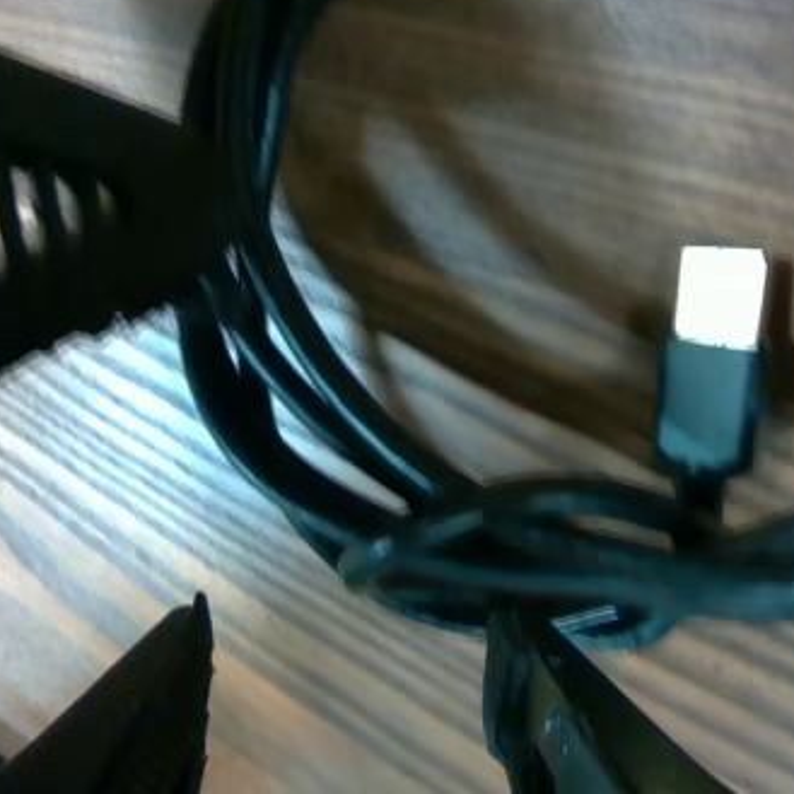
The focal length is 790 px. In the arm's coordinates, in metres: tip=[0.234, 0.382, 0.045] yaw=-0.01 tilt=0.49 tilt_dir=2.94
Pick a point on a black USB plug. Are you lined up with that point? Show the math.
Black USB plug: pixel (713, 360)
Where the gripper would land: (445, 535)
Gap right in the image ≈ 0.032 m
Gap up in the image ≈ 0.027 m
Image right, in the arm's axes = (cos(yaw), sin(yaw)) = (cos(-0.01), sin(-0.01)) = (1.000, -0.010)
Image up, in the arm's axes = (-sin(yaw), cos(yaw)) = (0.010, 1.000)
Move = gap right × image right + gap up × image up = 0.032 × (1.000, -0.010) + 0.027 × (0.010, 1.000) = (0.032, 0.027) m
New position = tip + move = (0.234, 0.382) + (0.032, 0.027) = (0.266, 0.409) m
Length of the move = √(0.032² + 0.027²) = 0.042 m
Lined up (within 0.02 m)? 0.042 ≥ 0.02, so no
